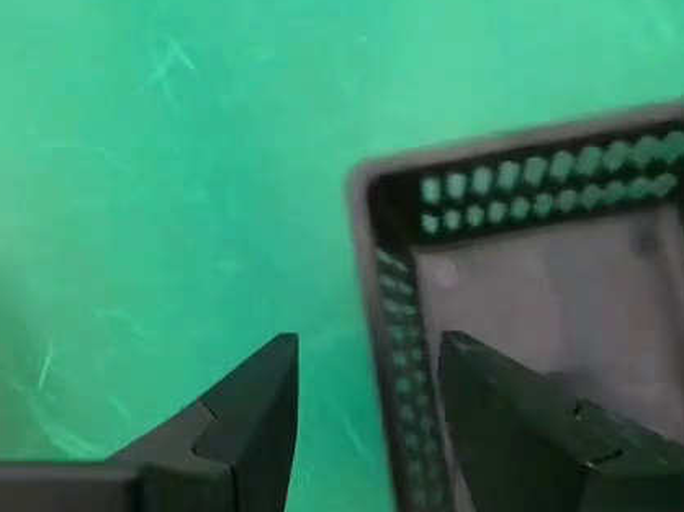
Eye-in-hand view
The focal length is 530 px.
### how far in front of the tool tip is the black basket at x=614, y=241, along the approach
70 millimetres

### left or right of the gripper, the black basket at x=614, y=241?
Right

